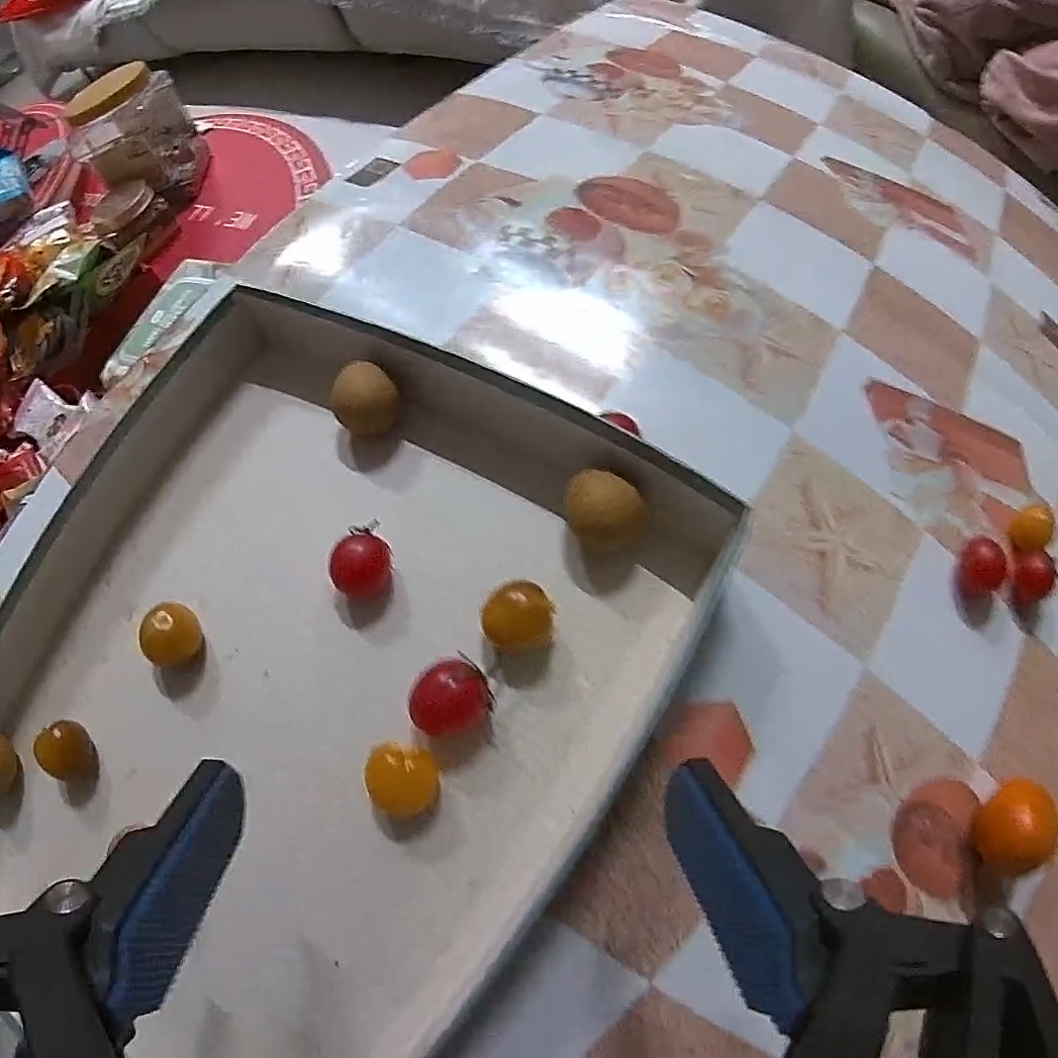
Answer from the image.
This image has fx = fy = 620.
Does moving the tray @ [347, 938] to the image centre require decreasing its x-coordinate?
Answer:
No.
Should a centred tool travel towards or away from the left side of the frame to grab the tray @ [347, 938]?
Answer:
Towards.
